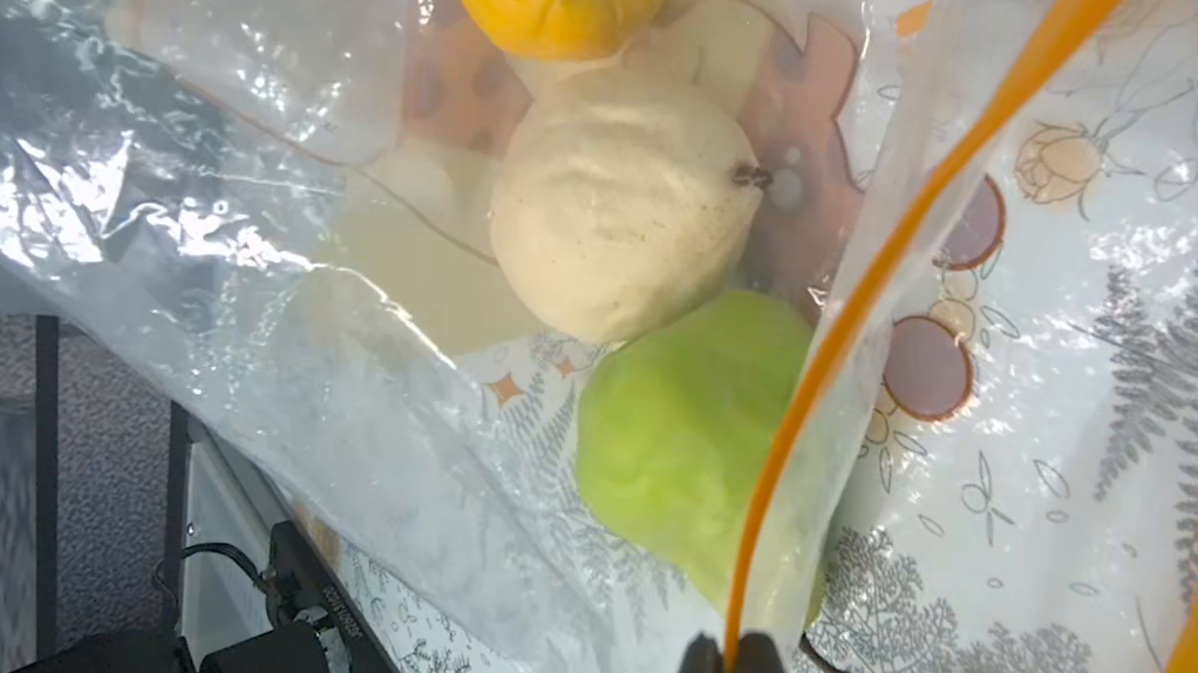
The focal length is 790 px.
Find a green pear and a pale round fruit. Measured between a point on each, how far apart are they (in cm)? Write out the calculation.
Green pear: pixel (687, 396), depth ≈ 19.3 cm
Pale round fruit: pixel (625, 202), depth ≈ 19.5 cm
Difference across the image ≈ 4.7 cm
Depth difference = 19.5 − 19.3 = 0.2 cm
Distance = √(difference across the image² + depth difference²) = √(4.7² + 0.2²) = 4.7 cm
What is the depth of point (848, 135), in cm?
21.6
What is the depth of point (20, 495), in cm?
59.4
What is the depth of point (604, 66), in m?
0.223
